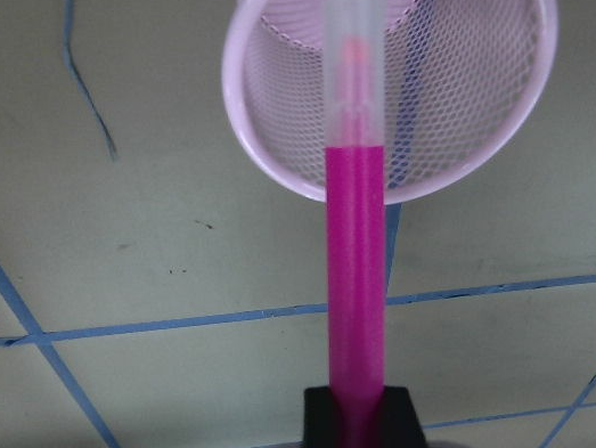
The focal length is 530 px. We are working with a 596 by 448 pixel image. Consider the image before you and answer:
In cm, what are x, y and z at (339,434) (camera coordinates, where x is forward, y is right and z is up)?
(14.4, 1.1, -5.8)

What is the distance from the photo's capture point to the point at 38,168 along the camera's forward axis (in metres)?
0.269

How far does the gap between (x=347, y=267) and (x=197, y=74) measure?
144 millimetres

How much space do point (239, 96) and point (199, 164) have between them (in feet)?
0.453

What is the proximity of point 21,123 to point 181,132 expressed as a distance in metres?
0.072

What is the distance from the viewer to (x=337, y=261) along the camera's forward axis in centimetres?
13.6

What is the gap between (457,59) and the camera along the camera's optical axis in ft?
0.605

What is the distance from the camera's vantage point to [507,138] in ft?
0.526

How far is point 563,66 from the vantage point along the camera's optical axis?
0.256 metres

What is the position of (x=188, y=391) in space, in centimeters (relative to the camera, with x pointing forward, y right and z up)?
(44.6, -9.2, -14.1)

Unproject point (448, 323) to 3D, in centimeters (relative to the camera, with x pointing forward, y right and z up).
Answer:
(41.5, 12.0, -7.9)

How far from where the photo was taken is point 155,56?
0.232 meters

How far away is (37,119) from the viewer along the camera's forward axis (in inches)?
9.79

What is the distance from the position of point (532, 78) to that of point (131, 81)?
17.1 cm

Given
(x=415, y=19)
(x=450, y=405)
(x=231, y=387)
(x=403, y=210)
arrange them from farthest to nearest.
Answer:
(x=450, y=405) → (x=231, y=387) → (x=403, y=210) → (x=415, y=19)

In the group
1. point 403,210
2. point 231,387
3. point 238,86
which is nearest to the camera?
point 238,86

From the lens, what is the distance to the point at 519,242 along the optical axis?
0.351 meters

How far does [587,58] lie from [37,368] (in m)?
0.411

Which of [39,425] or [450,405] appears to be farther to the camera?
[450,405]

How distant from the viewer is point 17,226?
29.5 cm

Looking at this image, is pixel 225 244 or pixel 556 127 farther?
pixel 225 244

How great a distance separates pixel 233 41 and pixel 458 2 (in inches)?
3.84

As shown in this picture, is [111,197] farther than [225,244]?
No
